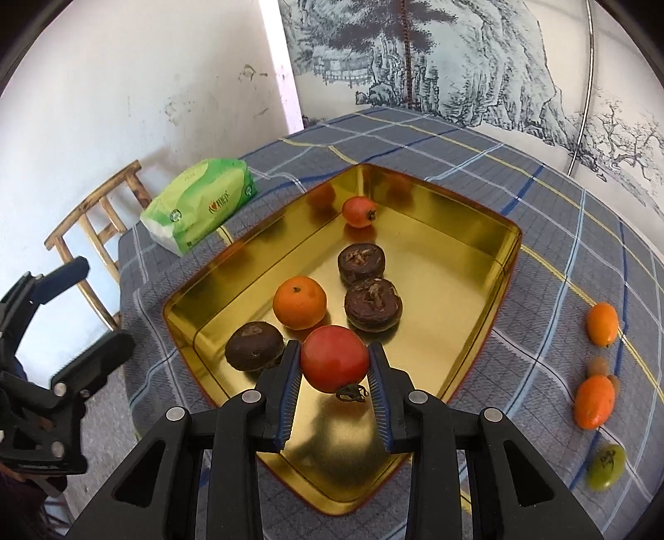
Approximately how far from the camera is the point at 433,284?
201mm

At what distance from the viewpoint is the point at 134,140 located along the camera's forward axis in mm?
573

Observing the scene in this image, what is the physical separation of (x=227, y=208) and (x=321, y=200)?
0.405 ft

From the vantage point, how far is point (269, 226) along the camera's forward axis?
202 mm

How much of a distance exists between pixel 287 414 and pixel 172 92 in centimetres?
100.7

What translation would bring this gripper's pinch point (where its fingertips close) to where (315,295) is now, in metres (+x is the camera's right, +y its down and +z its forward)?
(-0.013, -0.026, 0.044)

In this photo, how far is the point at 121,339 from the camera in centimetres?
8.9

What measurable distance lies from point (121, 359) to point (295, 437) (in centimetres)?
11.3

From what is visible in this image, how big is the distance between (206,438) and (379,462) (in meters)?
0.11

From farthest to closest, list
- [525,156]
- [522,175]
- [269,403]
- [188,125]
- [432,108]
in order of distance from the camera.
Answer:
[188,125] > [432,108] > [525,156] > [522,175] > [269,403]

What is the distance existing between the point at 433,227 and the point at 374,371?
0.19 m

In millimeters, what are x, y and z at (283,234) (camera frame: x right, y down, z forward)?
(-43, -41, 218)

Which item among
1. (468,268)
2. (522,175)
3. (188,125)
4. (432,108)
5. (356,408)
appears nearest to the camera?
(356,408)

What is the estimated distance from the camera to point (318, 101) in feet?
2.62

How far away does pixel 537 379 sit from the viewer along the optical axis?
13.3cm

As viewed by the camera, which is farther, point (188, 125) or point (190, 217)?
point (188, 125)

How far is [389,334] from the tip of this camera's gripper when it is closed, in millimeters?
64

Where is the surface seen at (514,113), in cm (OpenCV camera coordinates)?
(45.7, -42.1, 41.0)

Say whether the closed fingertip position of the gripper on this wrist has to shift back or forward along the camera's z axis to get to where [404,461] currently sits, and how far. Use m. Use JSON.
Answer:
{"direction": "back", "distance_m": 0.043}

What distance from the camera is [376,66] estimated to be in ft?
1.84

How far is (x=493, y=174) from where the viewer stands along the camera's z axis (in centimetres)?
31.2

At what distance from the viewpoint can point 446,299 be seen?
19.1 centimetres

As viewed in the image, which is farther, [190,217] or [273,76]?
[273,76]

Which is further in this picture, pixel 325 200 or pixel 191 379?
pixel 325 200

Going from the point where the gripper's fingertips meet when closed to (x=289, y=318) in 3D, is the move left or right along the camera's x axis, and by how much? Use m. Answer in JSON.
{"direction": "left", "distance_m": 0.031}

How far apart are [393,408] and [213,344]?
0.16 metres

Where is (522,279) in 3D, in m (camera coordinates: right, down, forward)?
(0.177, -0.002, 0.190)
